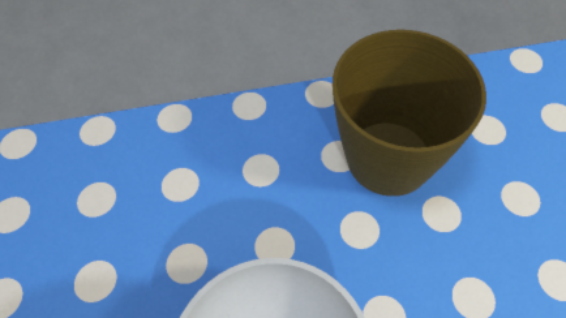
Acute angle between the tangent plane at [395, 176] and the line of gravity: 10 degrees
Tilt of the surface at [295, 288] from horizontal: 55 degrees
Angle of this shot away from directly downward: 30 degrees
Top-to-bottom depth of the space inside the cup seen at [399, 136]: 8.5 cm
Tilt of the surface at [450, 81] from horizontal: 82 degrees
